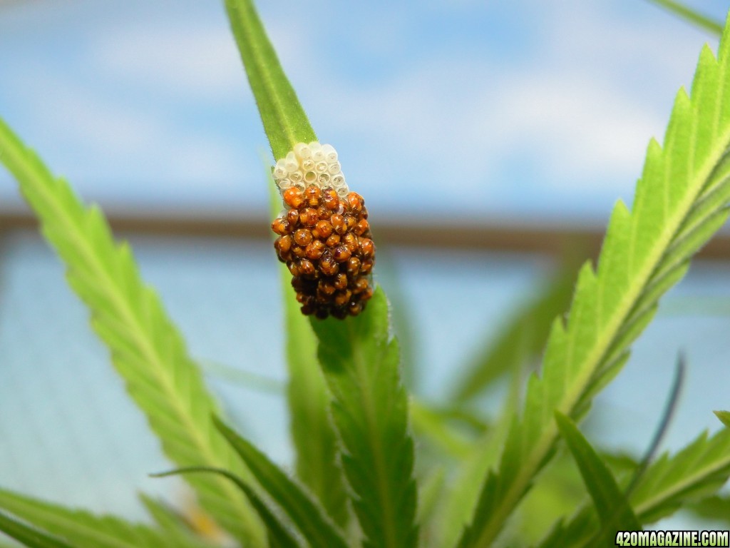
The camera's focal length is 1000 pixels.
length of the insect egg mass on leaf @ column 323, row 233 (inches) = 0.5
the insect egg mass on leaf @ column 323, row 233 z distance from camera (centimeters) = 7.1
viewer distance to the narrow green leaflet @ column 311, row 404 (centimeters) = 8.8
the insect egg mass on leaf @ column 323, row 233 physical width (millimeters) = 7
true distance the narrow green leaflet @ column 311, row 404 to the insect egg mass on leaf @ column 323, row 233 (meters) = 0.023
